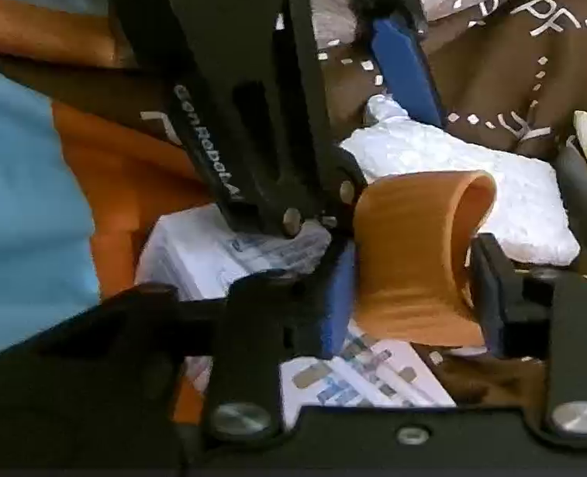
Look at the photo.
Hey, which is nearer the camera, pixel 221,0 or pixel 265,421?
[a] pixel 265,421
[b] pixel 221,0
a
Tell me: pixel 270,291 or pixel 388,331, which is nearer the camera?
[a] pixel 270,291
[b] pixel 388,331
a
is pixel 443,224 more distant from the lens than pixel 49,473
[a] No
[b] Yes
b
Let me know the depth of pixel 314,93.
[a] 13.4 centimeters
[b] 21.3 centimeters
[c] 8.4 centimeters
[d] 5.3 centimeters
a
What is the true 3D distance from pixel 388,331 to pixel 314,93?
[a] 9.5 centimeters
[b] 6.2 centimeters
b
